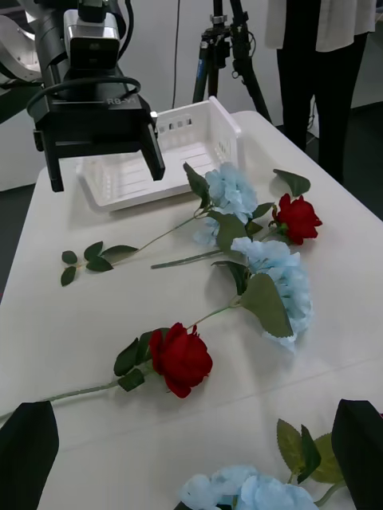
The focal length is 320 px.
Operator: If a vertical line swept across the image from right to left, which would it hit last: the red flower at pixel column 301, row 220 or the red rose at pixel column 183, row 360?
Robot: The red rose
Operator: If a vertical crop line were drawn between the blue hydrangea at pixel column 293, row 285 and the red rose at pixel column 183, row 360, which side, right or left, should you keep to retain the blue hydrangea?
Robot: Right
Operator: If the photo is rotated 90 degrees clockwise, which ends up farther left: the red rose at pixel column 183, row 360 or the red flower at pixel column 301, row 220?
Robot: The red rose
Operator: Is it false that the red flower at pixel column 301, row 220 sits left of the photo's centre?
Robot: Yes
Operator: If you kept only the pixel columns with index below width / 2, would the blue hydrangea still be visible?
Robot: No
